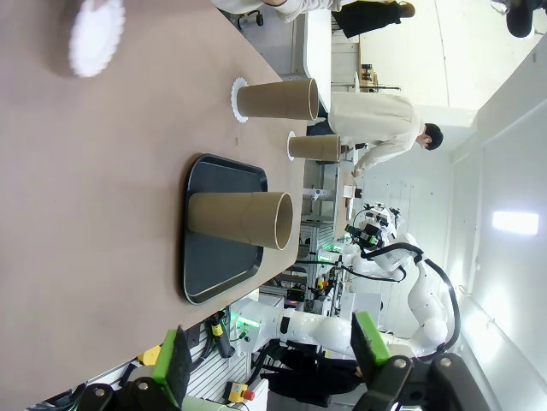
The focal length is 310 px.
Q: how far away is the spot at (467, 219) from the camera in this shot
A: 364 centimeters
B: 512 centimeters
C: 1016 centimeters
D: 721 centimeters
A: A
Q: What is the direct line distance between the spot at (270, 41) and the spot at (432, 177)?
A: 106 centimeters
B: 59 centimeters
C: 352 centimeters
D: 194 centimeters
A: C
Q: Calculate the distance from the spot at (20, 127) to the spot at (161, 165).
A: 3 centimeters
B: 6 centimeters
C: 23 centimeters
D: 12 centimeters
A: C
Q: Range to the spot at (20, 127)?
A: 40 centimeters
B: 77 centimeters
C: 21 centimeters
D: 146 centimeters
A: C
Q: How far off is the spot at (161, 165) from whoever took this picture?
A: 42 centimeters
B: 27 centimeters
C: 106 centimeters
D: 67 centimeters
A: A
Q: Checking: how far is the spot at (144, 57) from the spot at (512, 79)?
A: 654 centimeters
B: 1935 centimeters
C: 1125 centimeters
D: 380 centimeters
A: D
